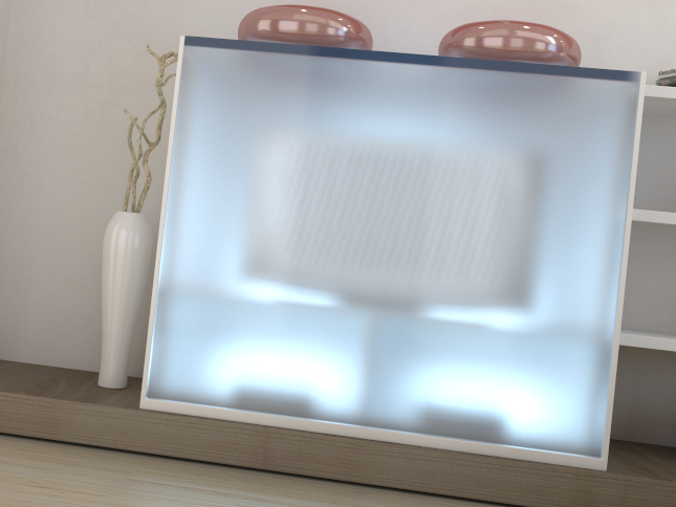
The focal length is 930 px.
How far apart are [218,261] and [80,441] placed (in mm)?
840

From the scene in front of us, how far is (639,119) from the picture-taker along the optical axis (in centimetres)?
331

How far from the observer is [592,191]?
3.32 m

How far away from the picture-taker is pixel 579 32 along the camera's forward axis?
3995 millimetres

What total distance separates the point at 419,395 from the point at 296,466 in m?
0.51

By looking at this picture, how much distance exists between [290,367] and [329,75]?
1.07m

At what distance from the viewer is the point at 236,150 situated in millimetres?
3390

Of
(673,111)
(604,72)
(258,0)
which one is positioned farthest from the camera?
(258,0)

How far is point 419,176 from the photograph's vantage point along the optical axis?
336cm

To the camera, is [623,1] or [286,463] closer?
[286,463]

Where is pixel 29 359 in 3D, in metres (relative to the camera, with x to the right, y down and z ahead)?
(-1.39, 0.48, 4.12)

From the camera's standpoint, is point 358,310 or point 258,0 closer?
point 358,310

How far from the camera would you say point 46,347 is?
412 cm

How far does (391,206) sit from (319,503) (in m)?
1.06

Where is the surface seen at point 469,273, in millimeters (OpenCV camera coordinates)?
(462, 71, 3346)

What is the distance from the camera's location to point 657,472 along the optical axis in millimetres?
3407

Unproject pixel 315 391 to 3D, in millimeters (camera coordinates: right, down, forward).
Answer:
(-81, 497, 3377)

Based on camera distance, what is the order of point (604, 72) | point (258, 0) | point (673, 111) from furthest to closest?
point (258, 0)
point (673, 111)
point (604, 72)

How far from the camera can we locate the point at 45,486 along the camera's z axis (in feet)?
9.35

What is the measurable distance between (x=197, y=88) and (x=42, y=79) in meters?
1.11

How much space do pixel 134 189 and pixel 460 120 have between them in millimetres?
1385

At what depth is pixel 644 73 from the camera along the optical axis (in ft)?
10.9

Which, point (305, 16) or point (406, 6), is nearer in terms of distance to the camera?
point (305, 16)
